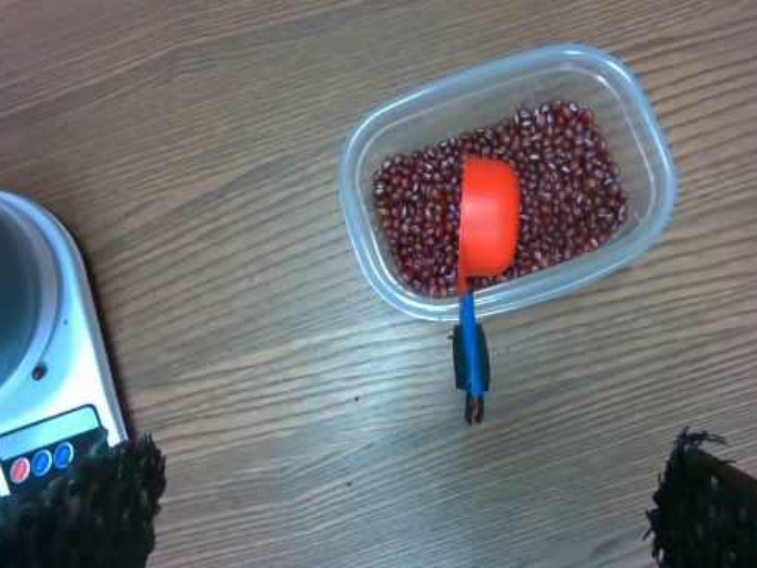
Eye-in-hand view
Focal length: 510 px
How far off are the gripper fingertips from the orange scoop? -> 0.176 m.
Determine the displacement, expressed in the gripper frame, that brings the fingertips to the bowl located at (576,73). -> 0.082 m to the right, 0.059 m up and 0.216 m forward.
Q: lateral offset of the scale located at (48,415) from the end effector's fingertips. -> 0.223 m to the left.
Determine the axial distance between the fingertips and the scale. -> 0.171 m.
